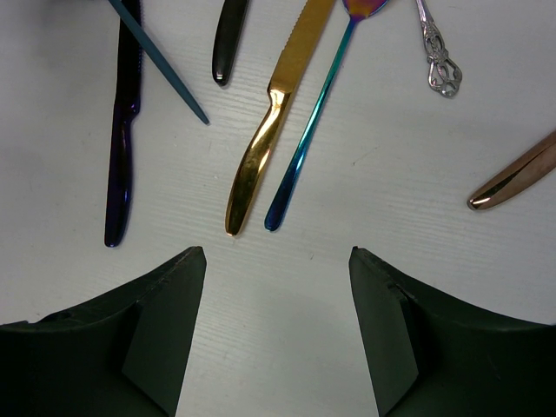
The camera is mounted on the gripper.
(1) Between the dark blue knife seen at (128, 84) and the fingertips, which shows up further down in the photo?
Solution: The fingertips.
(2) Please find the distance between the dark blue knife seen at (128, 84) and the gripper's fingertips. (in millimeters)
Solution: Around 187 mm.
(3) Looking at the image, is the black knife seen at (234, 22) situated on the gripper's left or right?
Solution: Left.
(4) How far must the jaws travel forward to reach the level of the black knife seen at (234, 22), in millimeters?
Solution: Around 172 mm.
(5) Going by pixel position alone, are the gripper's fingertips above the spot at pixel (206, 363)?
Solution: Yes.
